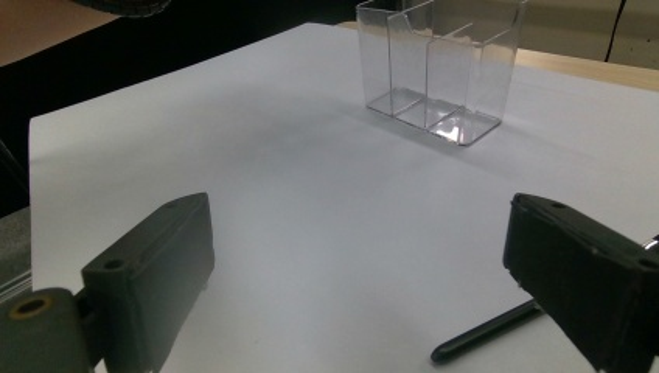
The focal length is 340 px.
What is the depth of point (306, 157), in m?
0.30
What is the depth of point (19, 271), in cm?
116.4
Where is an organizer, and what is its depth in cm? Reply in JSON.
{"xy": [437, 45], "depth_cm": 25.1}
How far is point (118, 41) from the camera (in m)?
0.93
